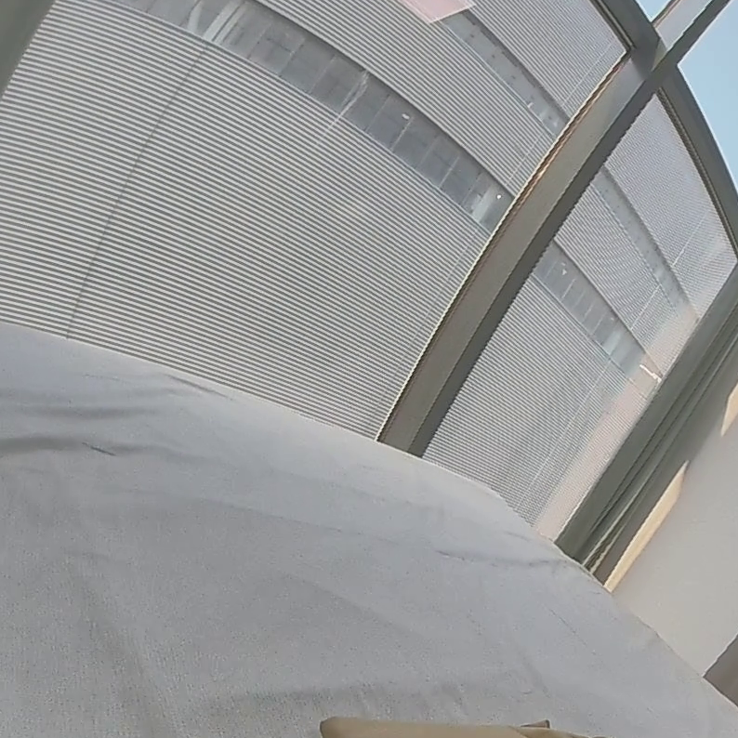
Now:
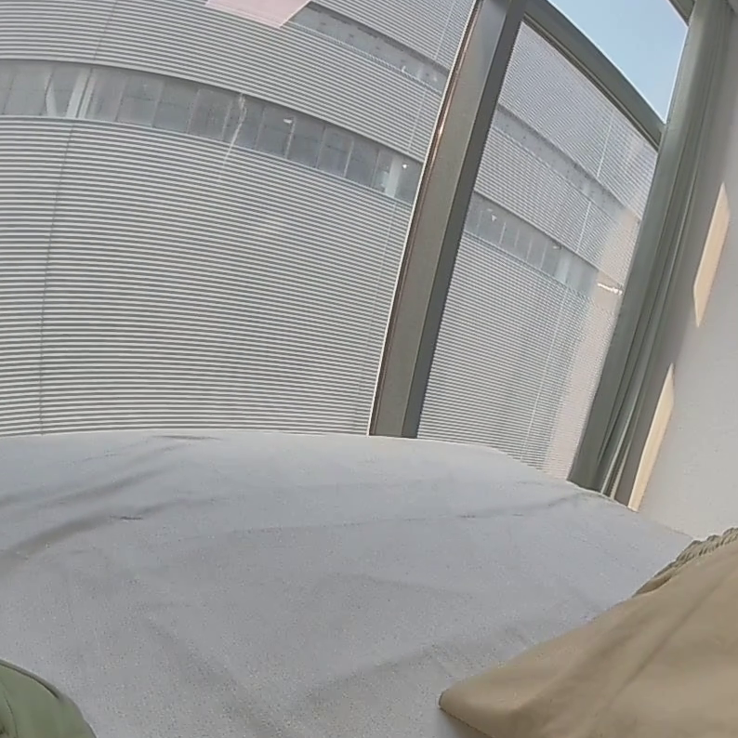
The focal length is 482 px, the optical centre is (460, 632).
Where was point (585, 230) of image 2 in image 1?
[645, 310]
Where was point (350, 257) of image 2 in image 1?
[415, 264]
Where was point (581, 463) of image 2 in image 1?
[572, 530]
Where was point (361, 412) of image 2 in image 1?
[376, 416]
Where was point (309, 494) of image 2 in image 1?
[293, 483]
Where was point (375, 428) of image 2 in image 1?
[385, 437]
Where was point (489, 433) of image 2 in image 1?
[493, 475]
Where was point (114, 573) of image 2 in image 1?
[63, 506]
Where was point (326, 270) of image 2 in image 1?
[388, 269]
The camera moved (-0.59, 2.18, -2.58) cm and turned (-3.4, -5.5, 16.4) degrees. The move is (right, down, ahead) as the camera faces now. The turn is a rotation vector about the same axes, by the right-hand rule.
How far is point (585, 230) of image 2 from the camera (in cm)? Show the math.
Same point in image 1: (645, 310)
Lens distortion: too large to triangulate
Estimated depth ≈ 147.1 cm
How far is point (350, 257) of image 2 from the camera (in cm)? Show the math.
Same point in image 1: (415, 264)
Lens distortion: too large to triangulate
Estimated depth ≈ 113.8 cm
